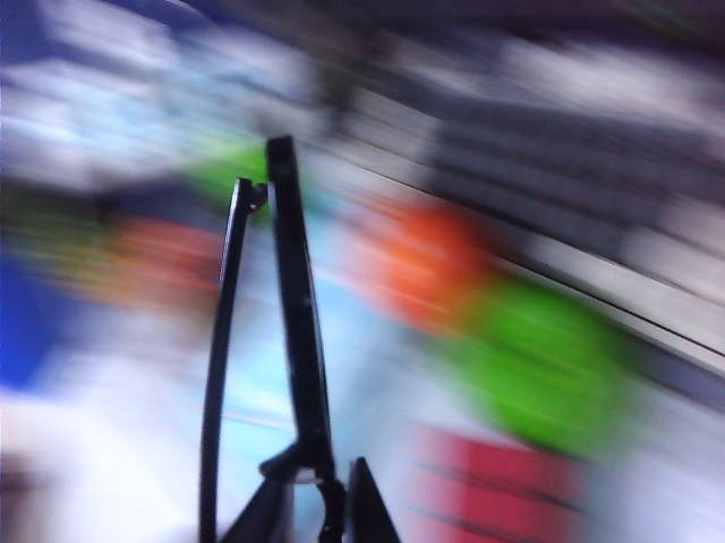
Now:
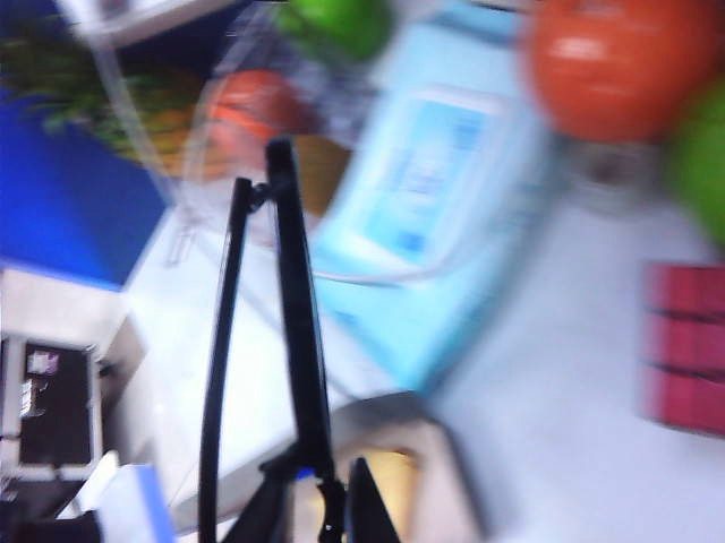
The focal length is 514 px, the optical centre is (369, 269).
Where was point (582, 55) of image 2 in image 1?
[406, 279]
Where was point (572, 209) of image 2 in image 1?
[429, 379]
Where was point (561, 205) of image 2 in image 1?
[421, 375]
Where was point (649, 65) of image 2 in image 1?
[446, 292]
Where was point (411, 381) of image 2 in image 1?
hidden
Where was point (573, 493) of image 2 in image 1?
out of view
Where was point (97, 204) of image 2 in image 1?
[57, 325]
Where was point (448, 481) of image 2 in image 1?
out of view
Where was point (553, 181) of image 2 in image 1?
[414, 356]
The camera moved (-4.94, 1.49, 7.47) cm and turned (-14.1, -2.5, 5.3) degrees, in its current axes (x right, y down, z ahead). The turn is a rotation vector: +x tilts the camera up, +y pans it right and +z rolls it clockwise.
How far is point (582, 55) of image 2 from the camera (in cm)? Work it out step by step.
In image 1: (406, 279)
Lens distortion: small
With the camera's turn undone = (406, 279) rotated by (14.1, 2.5, -5.3) degrees = (425, 146)
Parallax in x = 425 - 582 = -157 px
Pixels from centre = 425 - 369 = 56 px
Depth = (focal length * move right - pixels from centre * move ahead) / parallax = (514 * (-4.94) - 56 * 7.47) / (-157) = (-2539.16 - 418.32) / (-157) = -2957.48 / (-157) = 18.8 cm
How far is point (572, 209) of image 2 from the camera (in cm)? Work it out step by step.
In image 1: (429, 379)
Lens distortion: small
With the camera's turn undone = (429, 379) rotated by (14.1, 2.5, -5.3) degrees = (454, 244)
Parallax in x = 454 - 572 = -118 px
Pixels from centre = 454 - 369 = 85 px
Depth = (focal length * move right - pixels from centre * move ahead) / parallax = (514 * (-4.94) - 85 * 7.47) / (-118) = (-2539.16 - 634.95) / (-118) = -3174.11 / (-118) = 26.9 cm
